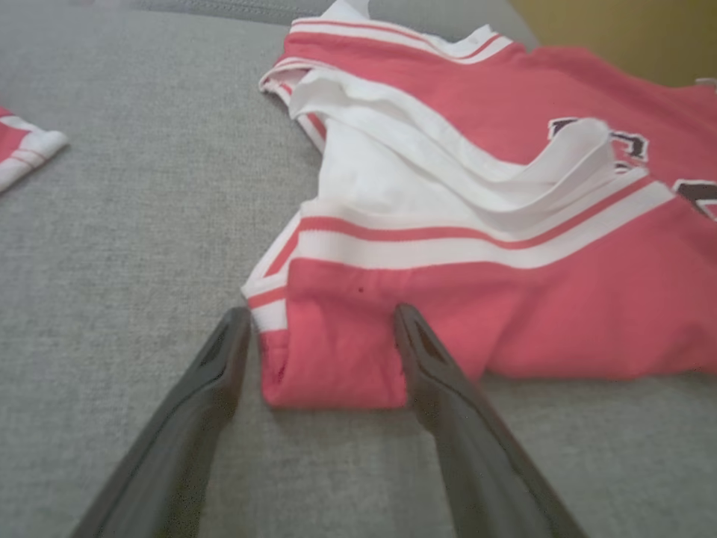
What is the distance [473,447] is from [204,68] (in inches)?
8.19

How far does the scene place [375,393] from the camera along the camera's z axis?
96 mm

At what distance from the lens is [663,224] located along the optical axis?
0.149 m

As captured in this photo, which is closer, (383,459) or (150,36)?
(383,459)

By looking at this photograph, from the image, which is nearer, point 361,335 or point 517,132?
point 361,335

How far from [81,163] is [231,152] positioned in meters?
0.055

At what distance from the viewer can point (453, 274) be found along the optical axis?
0.111 metres

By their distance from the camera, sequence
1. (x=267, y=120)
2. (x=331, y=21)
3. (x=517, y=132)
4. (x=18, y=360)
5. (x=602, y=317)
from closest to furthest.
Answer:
(x=18, y=360) → (x=602, y=317) → (x=267, y=120) → (x=517, y=132) → (x=331, y=21)

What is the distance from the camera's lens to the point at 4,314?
3.38 inches

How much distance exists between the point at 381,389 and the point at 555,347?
5.7cm

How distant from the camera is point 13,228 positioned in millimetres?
101

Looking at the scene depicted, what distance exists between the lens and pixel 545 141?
197 millimetres

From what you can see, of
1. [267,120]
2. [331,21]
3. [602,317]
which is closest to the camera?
[602,317]

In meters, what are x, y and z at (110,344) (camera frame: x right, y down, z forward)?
(-0.066, 0.020, 0.089)

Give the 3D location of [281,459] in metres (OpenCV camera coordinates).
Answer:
(-0.019, 0.047, 0.086)

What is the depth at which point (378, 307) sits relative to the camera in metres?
0.105

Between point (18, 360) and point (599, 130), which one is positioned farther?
point (599, 130)

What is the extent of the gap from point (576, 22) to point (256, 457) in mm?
686

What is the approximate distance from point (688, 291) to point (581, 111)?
0.459ft

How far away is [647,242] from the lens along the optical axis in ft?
0.475

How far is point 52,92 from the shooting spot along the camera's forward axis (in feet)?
0.476

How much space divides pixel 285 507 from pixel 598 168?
0.153m

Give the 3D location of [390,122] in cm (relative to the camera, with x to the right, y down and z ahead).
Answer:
(1.2, -5.9, 15.2)
